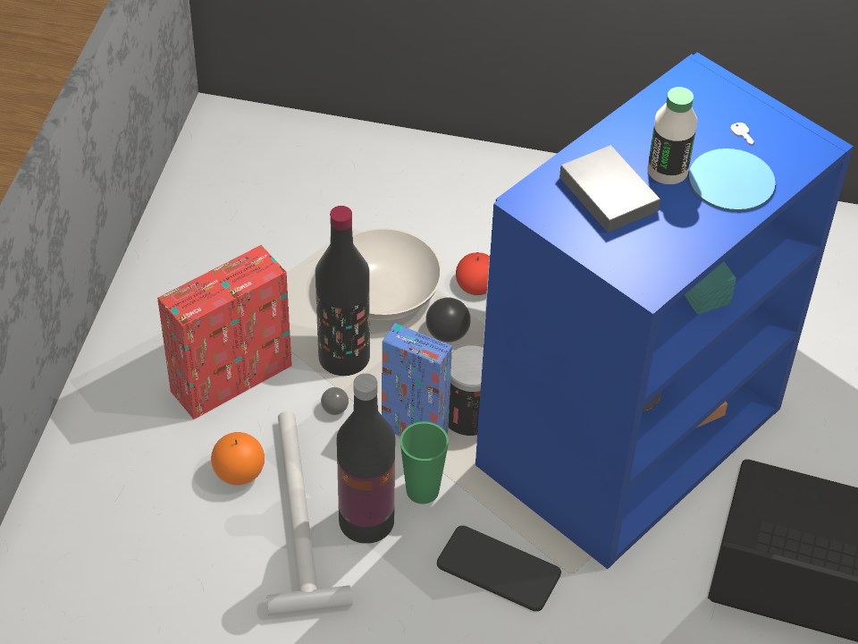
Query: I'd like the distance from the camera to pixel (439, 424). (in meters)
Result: about 2.49 meters
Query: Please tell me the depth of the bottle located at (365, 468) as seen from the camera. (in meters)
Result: about 2.30 meters
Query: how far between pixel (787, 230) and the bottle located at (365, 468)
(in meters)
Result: about 0.63 meters
